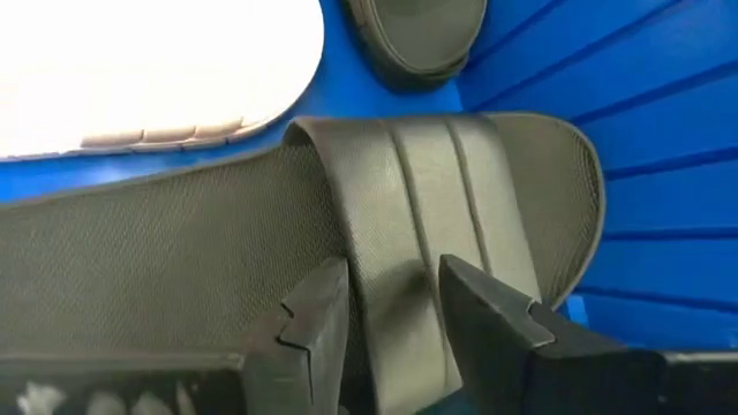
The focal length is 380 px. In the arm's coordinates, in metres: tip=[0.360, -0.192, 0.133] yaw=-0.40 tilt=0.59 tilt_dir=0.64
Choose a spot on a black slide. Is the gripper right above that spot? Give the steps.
Black slide: pixel (416, 34)
Where the gripper would land: (389, 267)
Offset right in the image ≈ 0.046 m
Offset up in the image ≈ 0.130 m
Image right, in the arm's axes = (cos(yaw), sin(yaw)) = (cos(-0.40), sin(-0.40)) = (0.921, -0.389)
Image up, in the arm's axes = (-sin(yaw), cos(yaw)) = (0.389, 0.921)
Move = offset right × image right + offset up × image up = 0.046 × (0.921, -0.389) + 0.130 × (0.389, 0.921) = (0.093, 0.102) m
Target = tip + move = (0.360, -0.192) + (0.093, 0.102) = (0.453, -0.090) m
Distance to move = √(0.093² + 0.102²) = 0.138 m
Lined up (within 0.02 m)? 0.138 ≥ 0.02, so no
